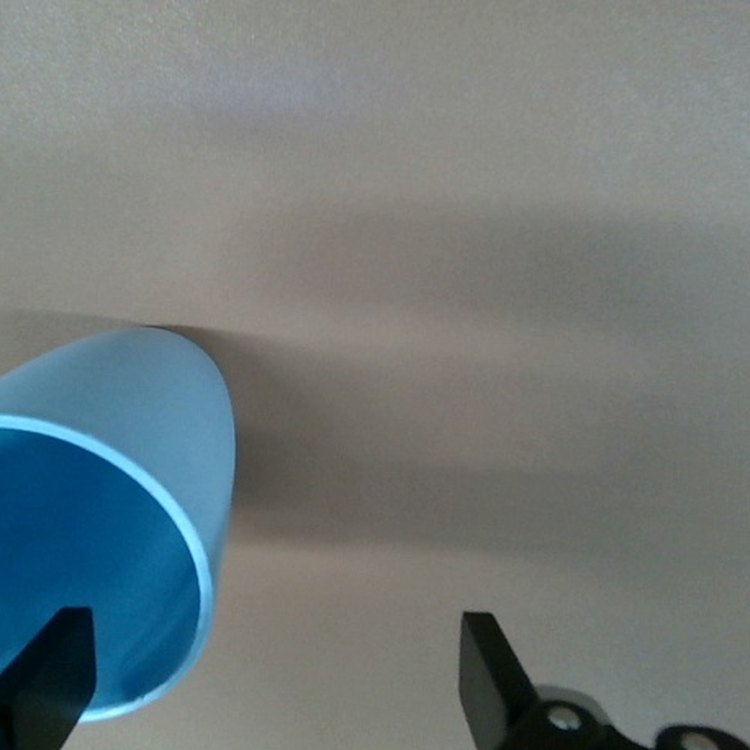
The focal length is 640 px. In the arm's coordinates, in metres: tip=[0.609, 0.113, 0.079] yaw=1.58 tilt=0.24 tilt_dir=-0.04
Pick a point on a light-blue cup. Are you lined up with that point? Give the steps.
Light-blue cup: pixel (5, 533)
Spot straight below the gripper: (295, 489)
Error right in the picture ≈ -0.078 m
Error up in the picture ≈ 0.017 m (as if seen from straight overhead; perspective puts the point's pixel below the landing spot)
Picture right, in the arm's axes = (cos(yaw), sin(yaw)) = (cos(1.58), sin(1.58)) = (-0.009, 1.000)
Picture up, in the arm's axes = (-sin(yaw), cos(yaw)) = (-1.000, -0.009)
Move = error right × picture right + error up × picture up = -0.078 × (-0.009, 1.000) + 0.017 × (-1.000, -0.009) = (-0.016, -0.078) m
Target = tip + move = (0.609, 0.113) + (-0.016, -0.078) = (0.593, 0.035) m
Distance to move = √((-0.016)² + (-0.078)²) = 0.080 m
Lined up (within 0.02 m)? 0.080 ≥ 0.02, so no
